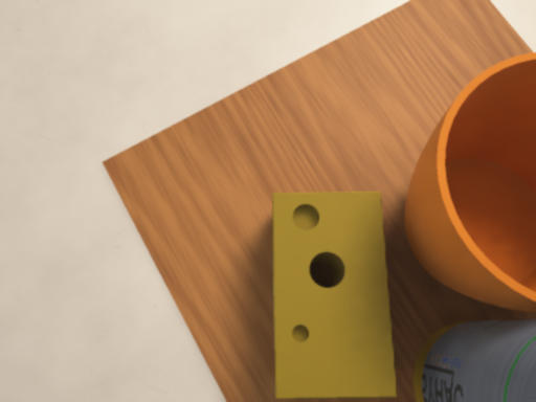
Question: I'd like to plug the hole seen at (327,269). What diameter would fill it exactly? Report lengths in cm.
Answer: 1.8

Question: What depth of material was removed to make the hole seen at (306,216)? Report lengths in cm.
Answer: 0.5

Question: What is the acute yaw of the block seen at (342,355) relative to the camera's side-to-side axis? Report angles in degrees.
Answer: 89

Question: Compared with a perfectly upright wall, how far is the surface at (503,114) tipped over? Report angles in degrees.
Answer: 8

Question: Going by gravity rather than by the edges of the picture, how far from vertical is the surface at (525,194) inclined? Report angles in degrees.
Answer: 90

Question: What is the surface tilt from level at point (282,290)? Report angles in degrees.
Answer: 0

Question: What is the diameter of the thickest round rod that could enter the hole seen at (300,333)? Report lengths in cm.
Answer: 0.8

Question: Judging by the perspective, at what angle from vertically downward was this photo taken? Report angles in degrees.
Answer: 15

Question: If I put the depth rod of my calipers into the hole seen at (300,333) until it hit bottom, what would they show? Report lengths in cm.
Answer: 0.4

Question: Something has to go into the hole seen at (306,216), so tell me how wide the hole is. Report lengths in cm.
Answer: 1.4

